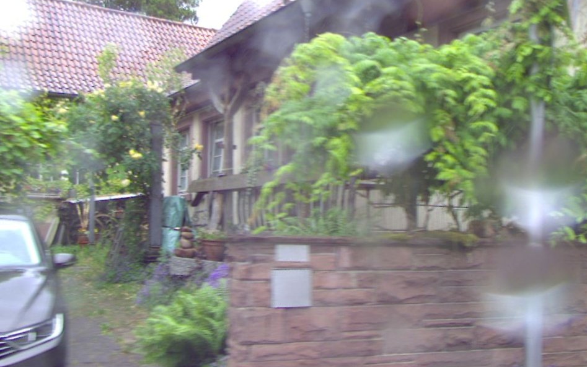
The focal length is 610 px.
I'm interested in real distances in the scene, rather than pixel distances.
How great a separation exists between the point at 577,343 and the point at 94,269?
29.2ft

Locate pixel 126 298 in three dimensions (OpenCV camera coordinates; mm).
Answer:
(-2476, 1640, 8834)

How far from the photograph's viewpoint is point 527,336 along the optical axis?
15.5 feet

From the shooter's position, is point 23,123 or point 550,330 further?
point 23,123

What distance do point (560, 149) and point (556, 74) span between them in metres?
0.69

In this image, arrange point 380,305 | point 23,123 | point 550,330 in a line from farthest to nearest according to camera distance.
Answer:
point 23,123, point 550,330, point 380,305

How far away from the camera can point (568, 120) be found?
16.2ft

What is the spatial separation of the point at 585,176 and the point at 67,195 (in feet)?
47.8

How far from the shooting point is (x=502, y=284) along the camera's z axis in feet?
16.0

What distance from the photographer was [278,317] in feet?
14.0

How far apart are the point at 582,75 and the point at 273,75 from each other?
2598 mm

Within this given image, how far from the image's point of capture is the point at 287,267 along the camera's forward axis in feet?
13.9

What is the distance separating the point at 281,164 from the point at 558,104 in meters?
3.34

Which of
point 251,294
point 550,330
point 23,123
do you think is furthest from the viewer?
point 23,123

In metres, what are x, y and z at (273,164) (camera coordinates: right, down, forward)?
(-0.26, -0.22, 7.60)

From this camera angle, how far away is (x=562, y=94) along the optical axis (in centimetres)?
527

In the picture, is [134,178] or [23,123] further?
[134,178]

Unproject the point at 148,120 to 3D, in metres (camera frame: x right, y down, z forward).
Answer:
(-2.76, -1.13, 11.52)

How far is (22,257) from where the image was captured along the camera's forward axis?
6095mm

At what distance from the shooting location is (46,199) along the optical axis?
1680cm

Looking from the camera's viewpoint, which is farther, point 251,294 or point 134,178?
point 134,178

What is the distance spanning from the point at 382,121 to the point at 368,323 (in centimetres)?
146

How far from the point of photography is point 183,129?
14.1m
